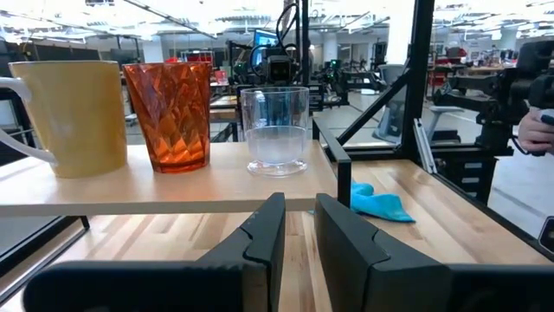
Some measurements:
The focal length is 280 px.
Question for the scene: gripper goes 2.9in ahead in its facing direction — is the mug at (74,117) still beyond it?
yes
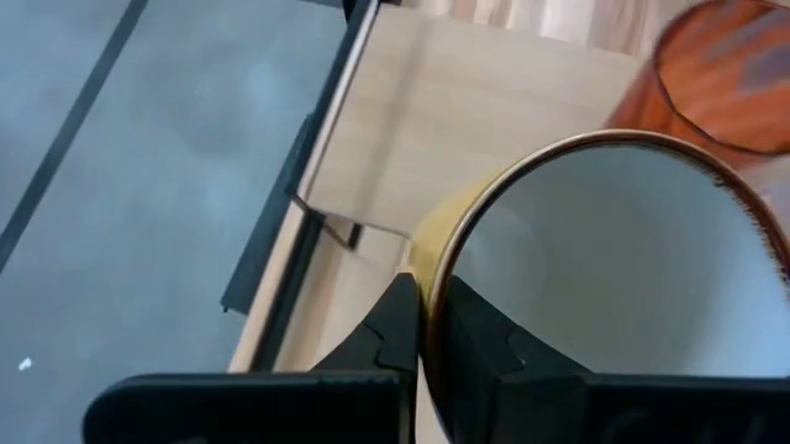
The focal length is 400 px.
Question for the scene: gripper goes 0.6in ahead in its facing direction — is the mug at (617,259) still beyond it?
yes
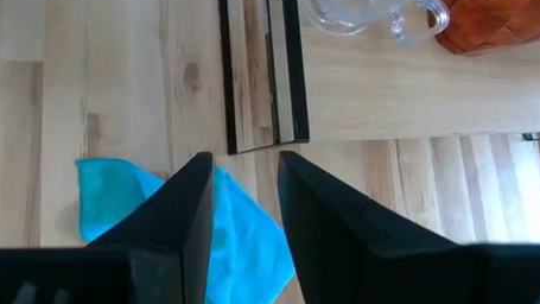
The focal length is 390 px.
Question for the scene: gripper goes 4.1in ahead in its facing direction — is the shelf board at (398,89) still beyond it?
yes
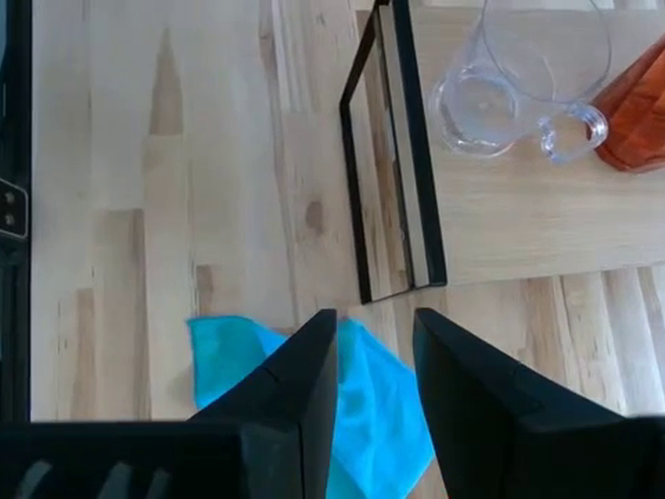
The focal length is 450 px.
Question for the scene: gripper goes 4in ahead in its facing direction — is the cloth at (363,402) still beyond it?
yes
